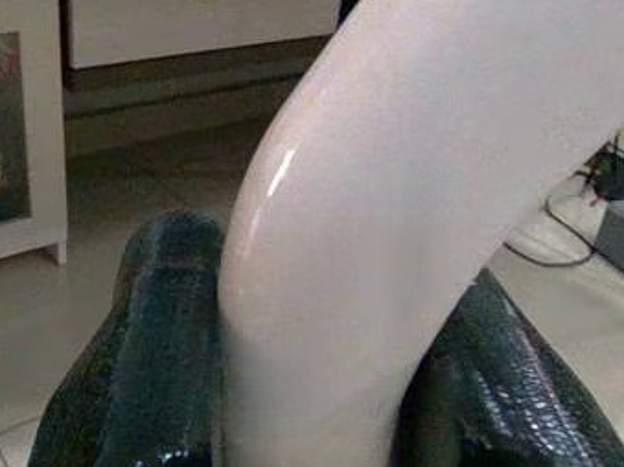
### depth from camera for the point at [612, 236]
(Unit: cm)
130.6 cm.

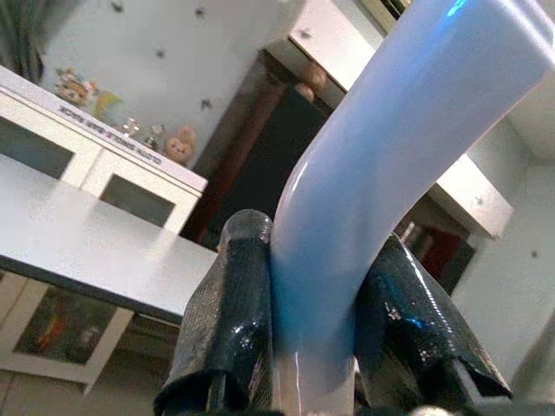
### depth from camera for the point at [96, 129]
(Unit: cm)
116.3 cm.

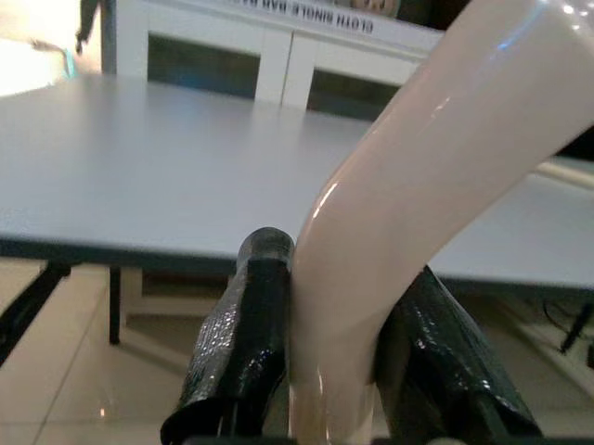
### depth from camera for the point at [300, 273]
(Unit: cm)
6.6 cm.

